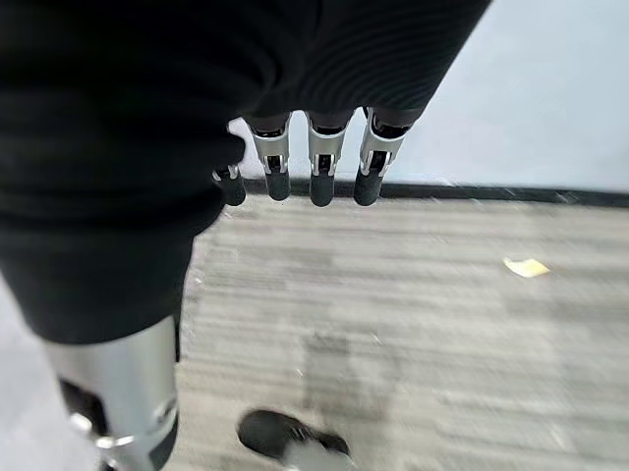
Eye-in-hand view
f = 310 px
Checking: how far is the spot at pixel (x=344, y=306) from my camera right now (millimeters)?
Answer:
It's roughly 576mm from the lens.
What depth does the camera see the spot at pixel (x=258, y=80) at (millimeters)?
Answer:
I'd estimate 63mm.
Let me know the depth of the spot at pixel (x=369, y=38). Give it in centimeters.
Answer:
That's 6.5cm.
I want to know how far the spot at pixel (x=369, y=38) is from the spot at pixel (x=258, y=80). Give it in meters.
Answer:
About 0.025m apart.
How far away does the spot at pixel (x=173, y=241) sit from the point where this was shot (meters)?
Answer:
0.063m or so.
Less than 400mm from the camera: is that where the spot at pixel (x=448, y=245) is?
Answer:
no
